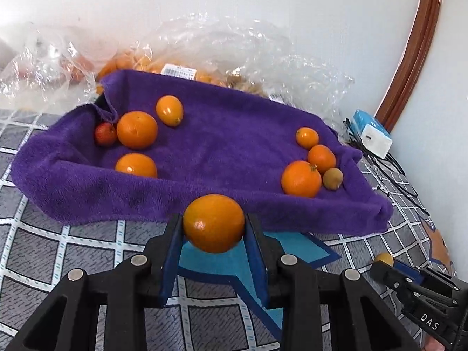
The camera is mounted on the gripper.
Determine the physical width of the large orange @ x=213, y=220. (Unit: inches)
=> 1.2 in
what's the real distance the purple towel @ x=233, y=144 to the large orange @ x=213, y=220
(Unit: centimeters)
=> 16.0 cm
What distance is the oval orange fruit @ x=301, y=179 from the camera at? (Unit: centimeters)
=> 19.4 cm
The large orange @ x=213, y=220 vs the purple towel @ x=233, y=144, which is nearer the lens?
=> The large orange
